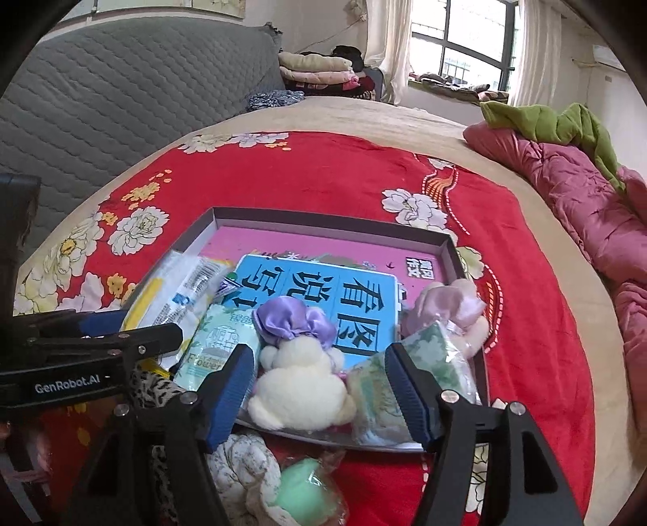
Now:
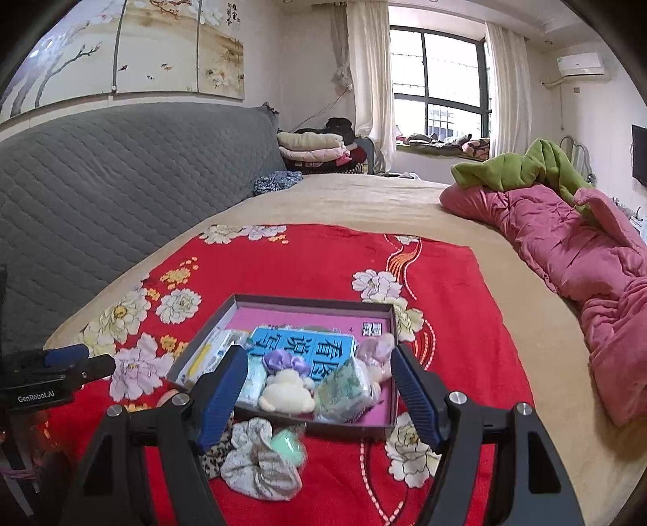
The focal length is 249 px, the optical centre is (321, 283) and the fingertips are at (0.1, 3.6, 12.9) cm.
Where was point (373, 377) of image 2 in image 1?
[463, 357]
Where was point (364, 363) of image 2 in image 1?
[448, 333]
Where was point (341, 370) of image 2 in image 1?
[414, 346]
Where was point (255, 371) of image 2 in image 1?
[240, 336]
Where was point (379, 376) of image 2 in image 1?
[465, 354]
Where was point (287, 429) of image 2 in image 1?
[309, 462]
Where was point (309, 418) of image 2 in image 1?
[345, 437]
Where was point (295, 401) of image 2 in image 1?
[319, 404]
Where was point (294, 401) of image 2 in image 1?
[317, 405]
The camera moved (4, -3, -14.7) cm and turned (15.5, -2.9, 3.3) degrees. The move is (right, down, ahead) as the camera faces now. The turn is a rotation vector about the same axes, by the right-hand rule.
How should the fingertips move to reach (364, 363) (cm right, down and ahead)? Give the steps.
Match in image 1: (448, 333)
Lens distortion: significant, but it mostly cancels in the depth
Corrected for the turn = (448, 333) rotated by (-15.5, 2.9, -3.3) degrees = (483, 403)
Shift in x = 483 - 364 = 119 px
Pixels from centre = 483 - 321 = 162 px
Depth = (focal length * move right - pixels from centre * move ahead) / shift = (249 * 4 - 162 * (-14.7)) / 119 = (996 - (-2381.4)) / 119 = 3377.4 / 119 = 28.4 cm
Right of the camera: about 5.2 cm
Down from the camera: about 9.7 cm
From the fingertips = (right, down, depth) - fingertips = (5.2, 9.7, 28.4) - (0.1, 3.6, 12.9) = (5.1, 6.1, 15.5) cm
Between the fingers? no
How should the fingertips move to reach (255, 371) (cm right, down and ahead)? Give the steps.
Match in image 1: (240, 336)
Lens distortion: too large to triangulate
Depth by eye: about 29.7 cm
Right of the camera: about -8.4 cm
Down from the camera: about 11.3 cm
From the fingertips = (right, down, depth) - fingertips = (-8.4, 11.3, 29.7) - (0.1, 3.6, 12.9) = (-8.5, 7.7, 16.8) cm
Between the fingers? no
